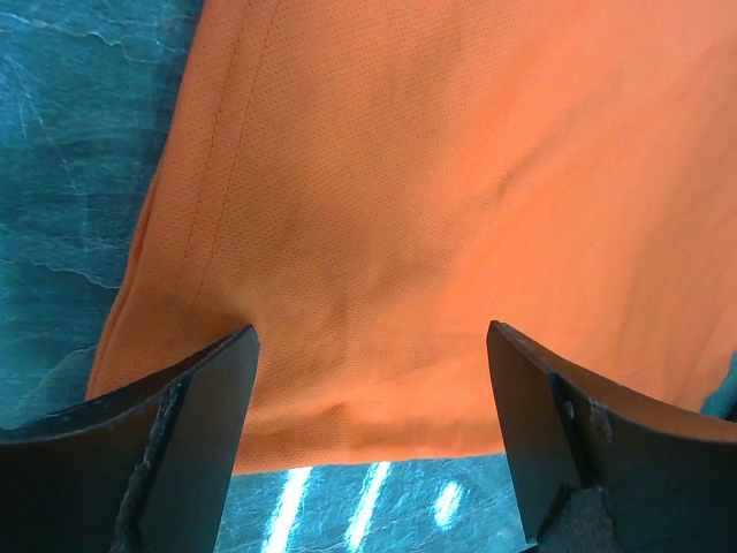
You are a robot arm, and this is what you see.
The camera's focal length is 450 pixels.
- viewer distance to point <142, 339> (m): 0.131
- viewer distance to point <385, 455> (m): 0.205
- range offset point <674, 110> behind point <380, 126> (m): 0.092
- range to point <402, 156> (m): 0.159
